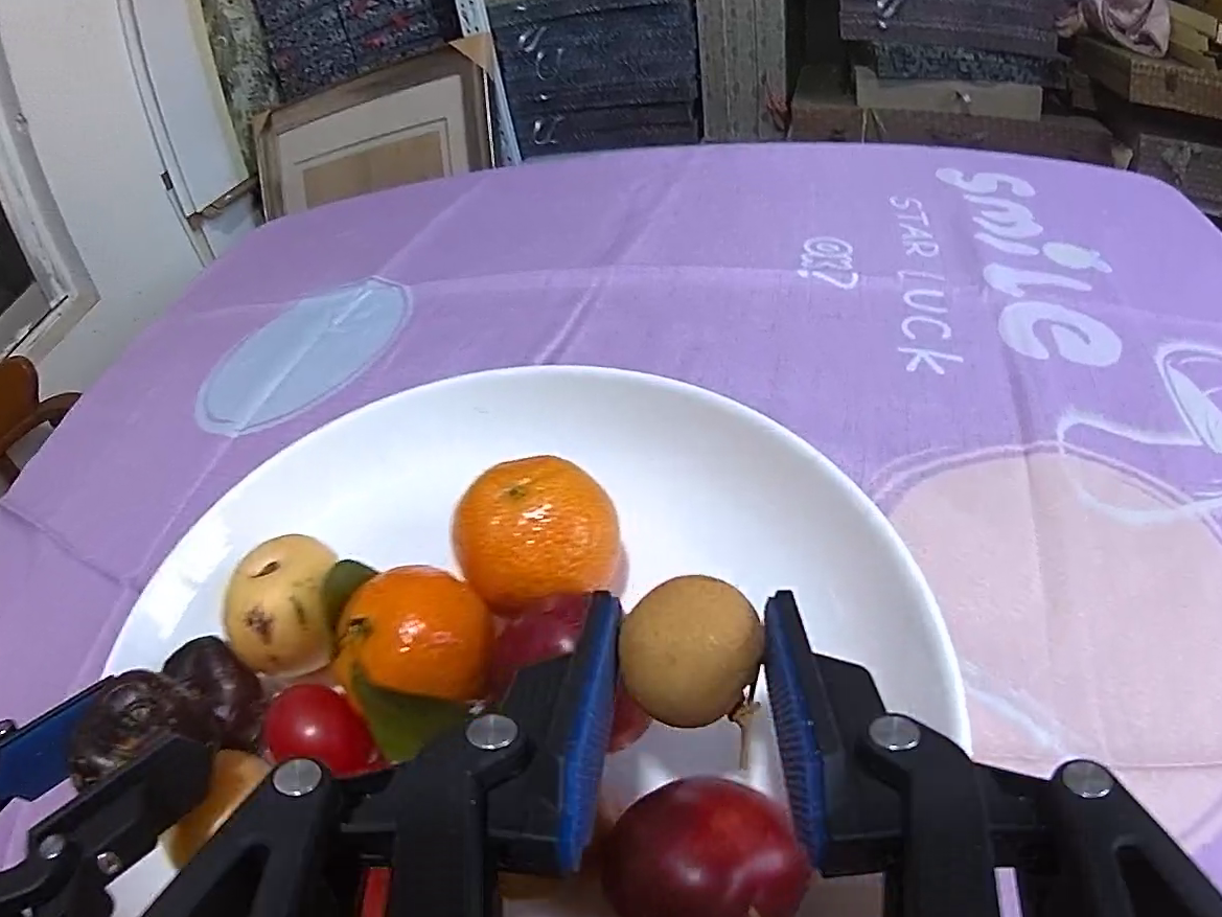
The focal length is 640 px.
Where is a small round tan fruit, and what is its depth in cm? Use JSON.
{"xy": [690, 649], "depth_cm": 11.0}
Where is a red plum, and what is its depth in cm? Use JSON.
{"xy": [706, 869], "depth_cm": 9.8}
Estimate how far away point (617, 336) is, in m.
0.307
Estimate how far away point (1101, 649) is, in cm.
16.1
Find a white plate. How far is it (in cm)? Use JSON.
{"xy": [753, 477], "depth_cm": 19.0}
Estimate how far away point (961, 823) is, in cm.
6.0
